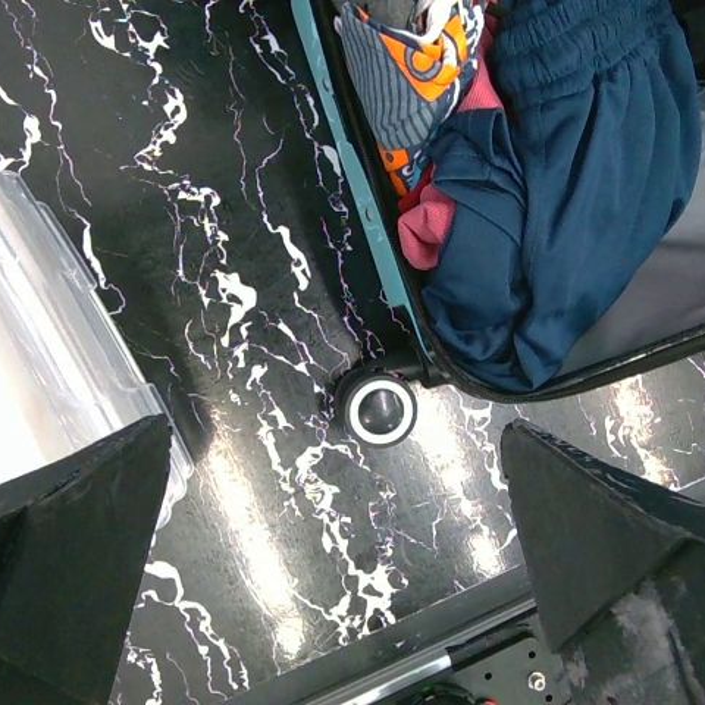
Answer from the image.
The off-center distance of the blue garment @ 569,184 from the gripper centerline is 11.9 cm right.
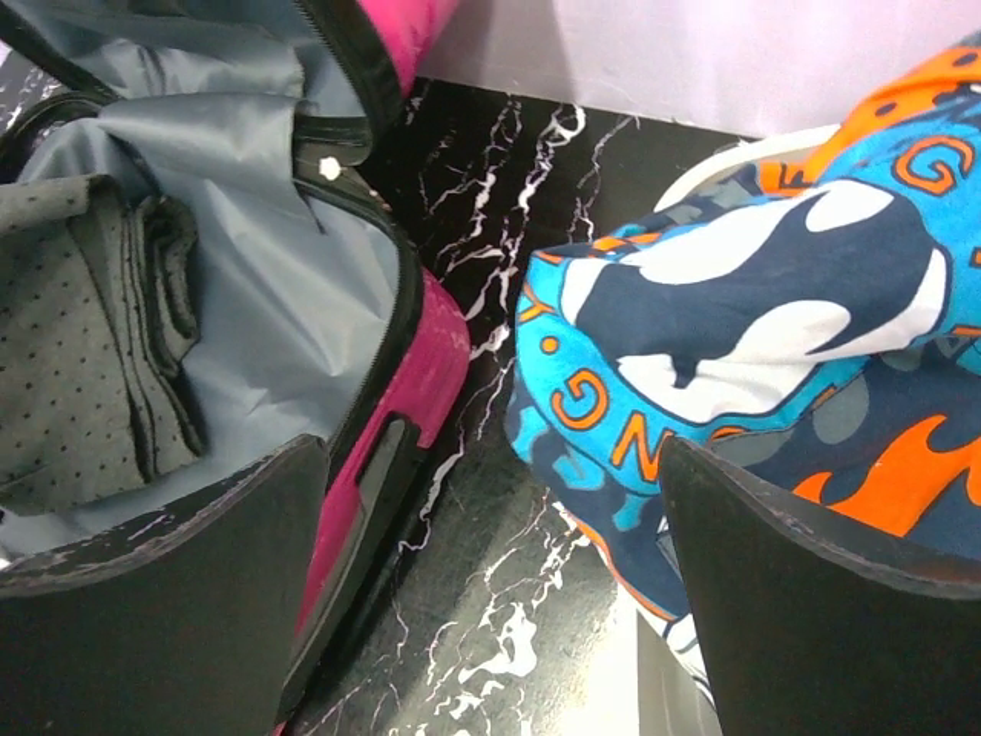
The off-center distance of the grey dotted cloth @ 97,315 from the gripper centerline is 30.4 cm left.
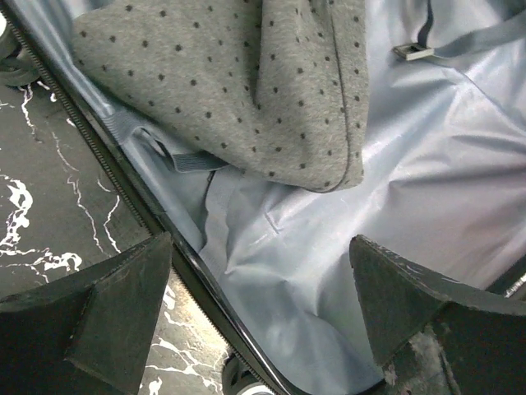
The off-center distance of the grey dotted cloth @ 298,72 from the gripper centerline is 2.4 cm right.
